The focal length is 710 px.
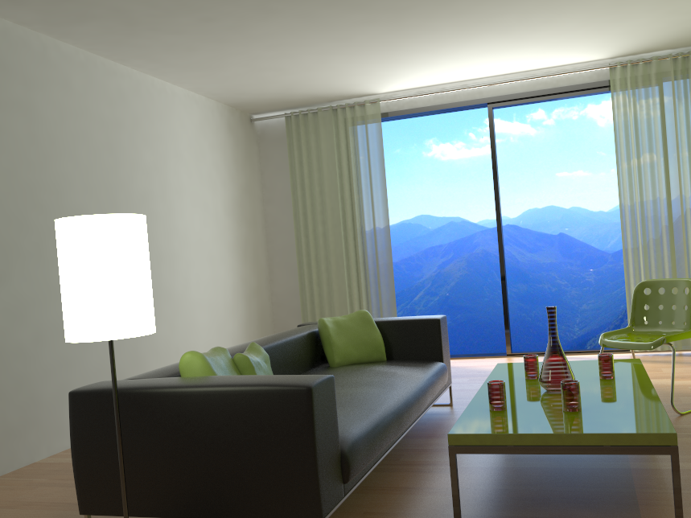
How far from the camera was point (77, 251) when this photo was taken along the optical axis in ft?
7.36

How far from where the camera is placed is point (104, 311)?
224 centimetres

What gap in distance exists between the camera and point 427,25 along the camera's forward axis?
5.01 metres

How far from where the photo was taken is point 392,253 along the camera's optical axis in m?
13.0

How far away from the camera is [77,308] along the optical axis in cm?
225

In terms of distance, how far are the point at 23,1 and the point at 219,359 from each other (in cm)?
246

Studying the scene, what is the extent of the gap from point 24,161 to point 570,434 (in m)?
3.52

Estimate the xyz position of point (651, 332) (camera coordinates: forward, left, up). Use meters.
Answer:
(4.57, -1.98, -0.48)

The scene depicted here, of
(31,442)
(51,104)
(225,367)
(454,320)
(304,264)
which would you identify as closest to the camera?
(225,367)

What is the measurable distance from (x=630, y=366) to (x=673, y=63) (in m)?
3.55

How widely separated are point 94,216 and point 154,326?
0.41 metres

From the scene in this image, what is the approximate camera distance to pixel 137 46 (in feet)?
16.4

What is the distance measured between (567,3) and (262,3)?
80.1 inches

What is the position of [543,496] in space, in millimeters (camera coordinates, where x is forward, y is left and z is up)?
(2912, -818, -982)

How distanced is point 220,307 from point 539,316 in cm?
773

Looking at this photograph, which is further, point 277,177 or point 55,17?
point 277,177

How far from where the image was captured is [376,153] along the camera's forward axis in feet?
23.0

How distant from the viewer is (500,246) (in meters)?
6.81

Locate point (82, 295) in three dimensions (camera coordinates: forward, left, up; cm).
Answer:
(224, 82, -11)

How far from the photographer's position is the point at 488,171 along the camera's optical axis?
42.2 feet

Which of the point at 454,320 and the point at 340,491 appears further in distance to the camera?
the point at 454,320

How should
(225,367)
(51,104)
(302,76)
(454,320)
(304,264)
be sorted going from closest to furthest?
(225,367)
(51,104)
(302,76)
(304,264)
(454,320)

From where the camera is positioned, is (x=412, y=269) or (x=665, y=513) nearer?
(x=665, y=513)
